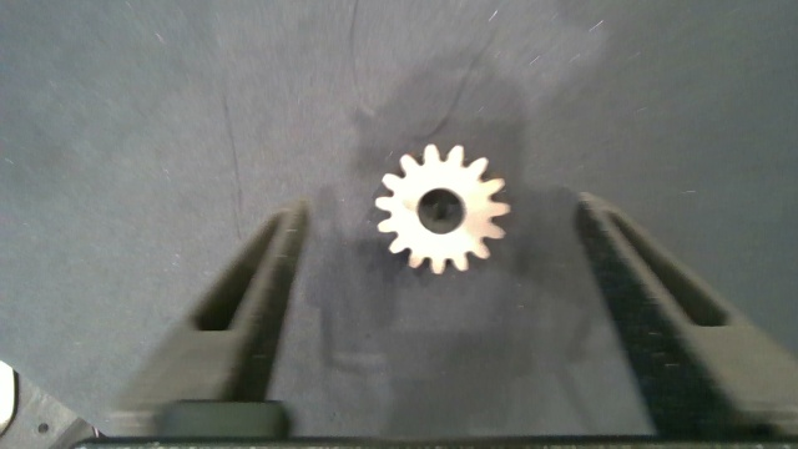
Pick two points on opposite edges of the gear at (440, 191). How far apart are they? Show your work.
Actual size ≈ 3.5 cm
Endpoints: (436, 148), (448, 258)
Size in the image = √((448 − 436)² + (258 − 148)²) = 111 px
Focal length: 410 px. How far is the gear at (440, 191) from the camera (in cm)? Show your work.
Depth = focal length × actual size ÷ size in the image = 410 × 3.5 ÷ 111 = 12.9 cm
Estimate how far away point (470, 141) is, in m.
0.145
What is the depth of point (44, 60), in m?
0.155
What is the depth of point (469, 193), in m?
0.124
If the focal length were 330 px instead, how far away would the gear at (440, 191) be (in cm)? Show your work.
Depth = focal length × actual size ÷ size in the image = 330 × 3.5 ÷ 111 = 10.4 cm
